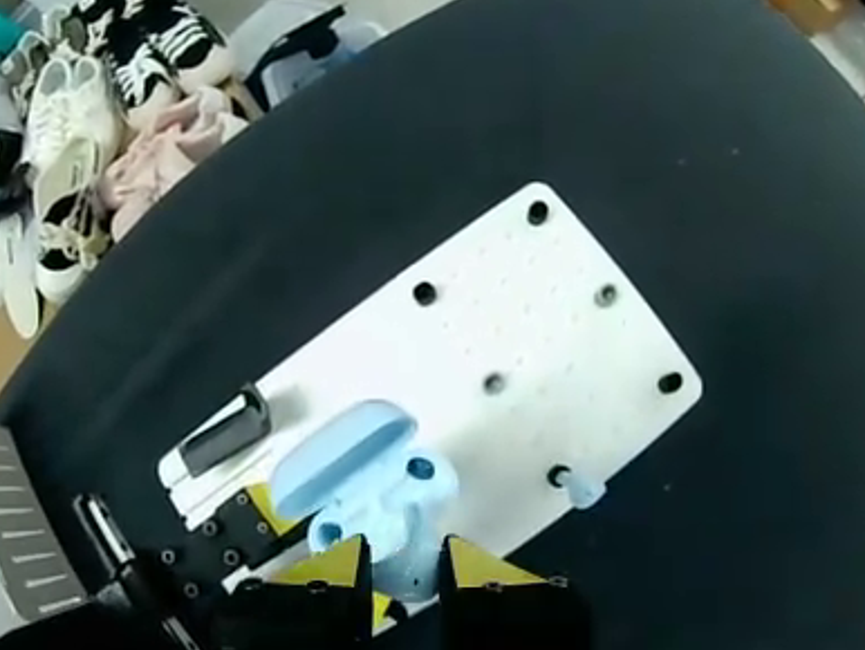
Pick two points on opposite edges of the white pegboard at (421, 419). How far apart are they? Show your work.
True size ≈ 15.9 cm
Edge pixels: (343, 316), (518, 546)
Size in the image = √((518 − 343)² + (546 − 316)²) = 289 px
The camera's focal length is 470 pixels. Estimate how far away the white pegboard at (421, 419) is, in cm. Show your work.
Depth = focal length × true size / size in the image = 470 × 15.9 / 289 = 25.9 cm
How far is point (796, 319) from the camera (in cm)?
23.4
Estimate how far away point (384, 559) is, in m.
0.114
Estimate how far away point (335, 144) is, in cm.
29.3
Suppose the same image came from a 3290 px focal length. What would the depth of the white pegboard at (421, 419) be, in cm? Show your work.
Depth = focal length × true size / size in the image = 3290 × 15.9 / 289 = 181.0 cm
